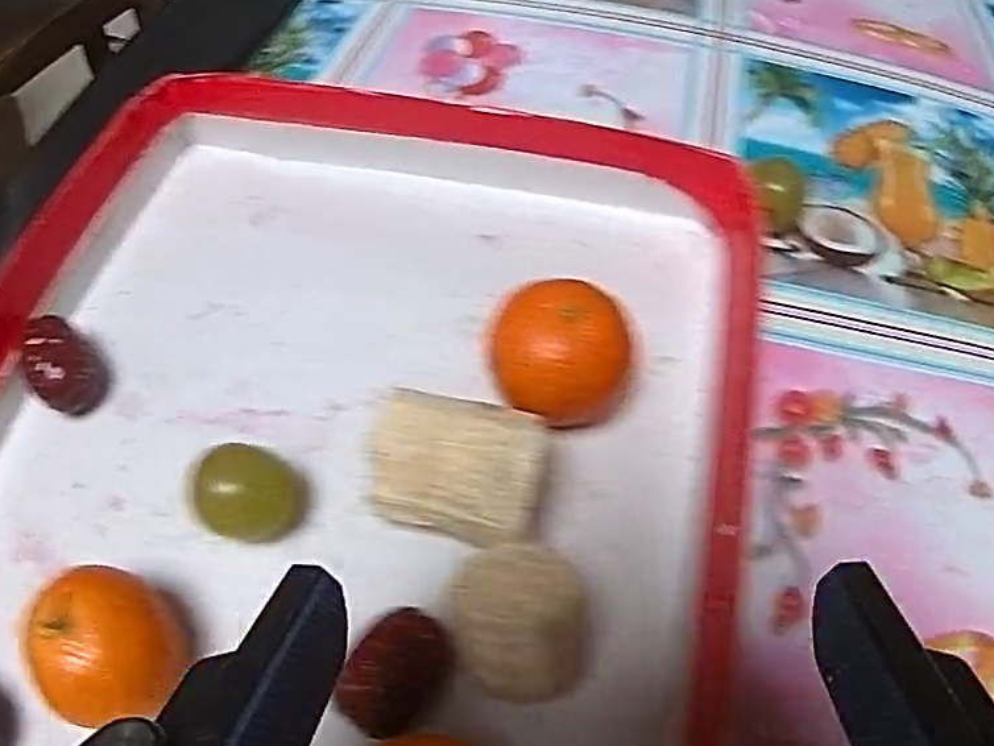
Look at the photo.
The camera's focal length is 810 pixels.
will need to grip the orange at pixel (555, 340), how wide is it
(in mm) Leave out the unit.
34
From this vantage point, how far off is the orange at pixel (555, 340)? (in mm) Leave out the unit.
190
